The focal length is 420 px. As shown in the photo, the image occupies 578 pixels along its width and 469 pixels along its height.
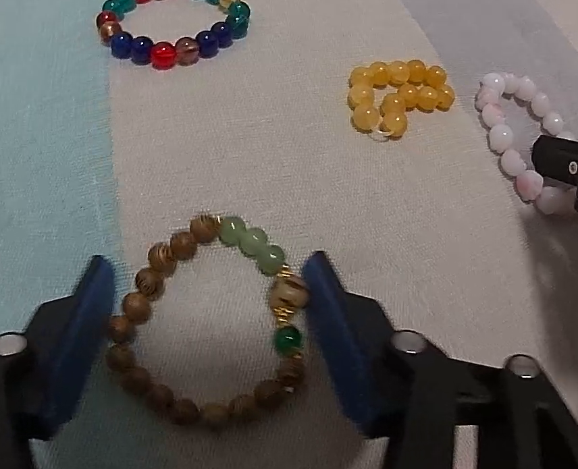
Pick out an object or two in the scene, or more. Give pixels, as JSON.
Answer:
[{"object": "yellow bead bracelet", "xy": [400, 95]}, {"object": "wooden bead bracelet", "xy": [144, 382]}, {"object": "multicolour glass bead bracelet", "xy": [174, 21]}]

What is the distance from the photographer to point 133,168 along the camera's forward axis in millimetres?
126

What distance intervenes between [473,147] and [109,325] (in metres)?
0.150

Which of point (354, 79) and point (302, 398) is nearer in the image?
point (302, 398)

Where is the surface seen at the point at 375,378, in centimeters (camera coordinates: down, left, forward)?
(2.8, -1.8, 7.7)

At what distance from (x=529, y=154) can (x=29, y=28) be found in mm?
236

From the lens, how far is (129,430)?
0.098 meters

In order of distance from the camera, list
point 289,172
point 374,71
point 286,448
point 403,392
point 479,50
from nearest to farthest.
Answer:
point 403,392
point 286,448
point 289,172
point 374,71
point 479,50

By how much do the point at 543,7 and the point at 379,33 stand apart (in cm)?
18.5

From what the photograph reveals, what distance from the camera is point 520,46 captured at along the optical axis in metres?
0.204

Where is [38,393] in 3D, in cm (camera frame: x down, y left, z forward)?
(3.1, 4.3, 6.2)

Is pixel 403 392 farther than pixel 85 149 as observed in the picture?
No

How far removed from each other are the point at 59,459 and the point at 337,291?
88mm

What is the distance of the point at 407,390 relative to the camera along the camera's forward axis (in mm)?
73

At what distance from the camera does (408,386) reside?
2.91 inches

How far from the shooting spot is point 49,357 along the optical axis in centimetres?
6.9

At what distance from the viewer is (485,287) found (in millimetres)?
137

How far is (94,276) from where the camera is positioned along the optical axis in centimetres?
9.7
